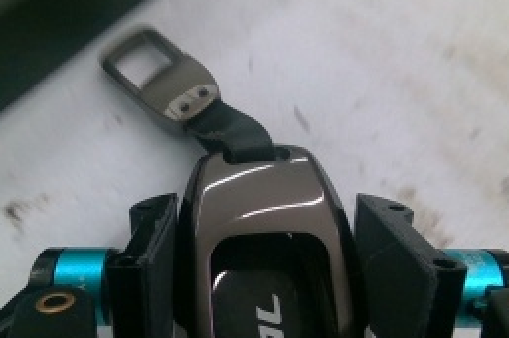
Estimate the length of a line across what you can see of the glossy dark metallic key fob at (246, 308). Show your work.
Actual size ≈ 3.9 cm
Edge pixels: (175, 312), (358, 302)
Size in pixels = √((358 - 175)² + (312 - 302)²) = 183 px
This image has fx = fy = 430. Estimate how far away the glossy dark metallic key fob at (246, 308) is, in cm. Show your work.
Distance from the camera = focal length · actual size / size in pixels = 430 · 3.9 / 183 = 9.2 cm
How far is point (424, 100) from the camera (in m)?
0.138
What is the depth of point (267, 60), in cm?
14.2
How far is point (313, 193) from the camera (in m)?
0.096
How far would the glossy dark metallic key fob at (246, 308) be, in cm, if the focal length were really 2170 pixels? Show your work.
Distance from the camera = focal length · actual size / size in pixels = 2170 · 3.9 / 183 = 46.2 cm
